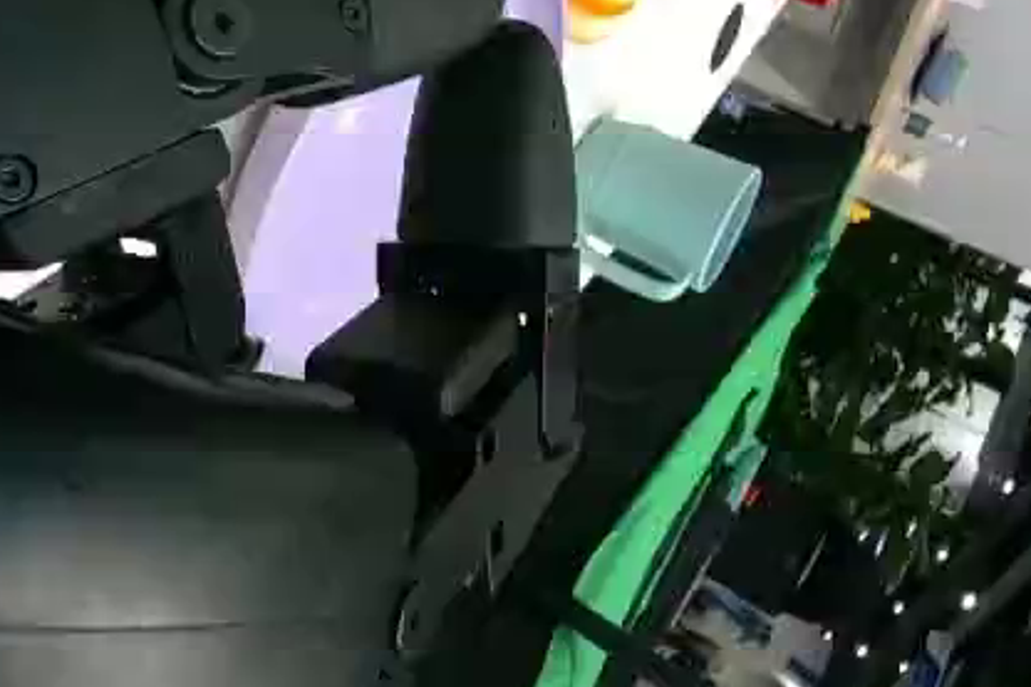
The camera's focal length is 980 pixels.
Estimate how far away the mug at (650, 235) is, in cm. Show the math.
Real size: about 9.4 cm
Edge pixels: (635, 294), (676, 138)
Size in pixels = sqrt((676 - 635)^2 + (294 - 138)^2) = 161 px
Distance = focal length * real size / size in pixels = 980 * 9.4 / 161 = 57.2 cm
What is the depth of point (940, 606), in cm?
427.7
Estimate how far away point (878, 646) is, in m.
4.106
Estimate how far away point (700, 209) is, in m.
0.531
